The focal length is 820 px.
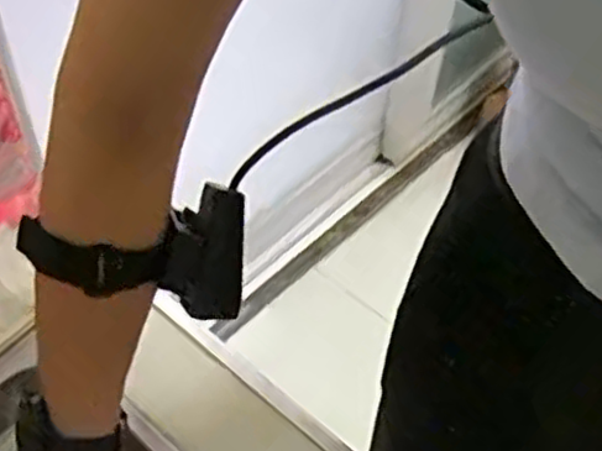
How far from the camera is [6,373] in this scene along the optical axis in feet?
1.83

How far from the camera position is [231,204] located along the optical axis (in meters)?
0.43

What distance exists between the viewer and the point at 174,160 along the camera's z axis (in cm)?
41.7

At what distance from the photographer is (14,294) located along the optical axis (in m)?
0.59

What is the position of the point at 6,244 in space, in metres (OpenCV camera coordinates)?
(-0.223, 0.014, 0.600)

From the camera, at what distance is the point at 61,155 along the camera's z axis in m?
0.40

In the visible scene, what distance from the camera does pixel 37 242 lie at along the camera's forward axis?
1.369ft

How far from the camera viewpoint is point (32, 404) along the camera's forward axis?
1.482 feet

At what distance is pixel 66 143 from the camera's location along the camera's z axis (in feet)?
1.31

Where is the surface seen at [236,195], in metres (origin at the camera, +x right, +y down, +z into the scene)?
(-0.035, -0.015, 0.432)

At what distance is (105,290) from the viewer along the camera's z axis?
406mm
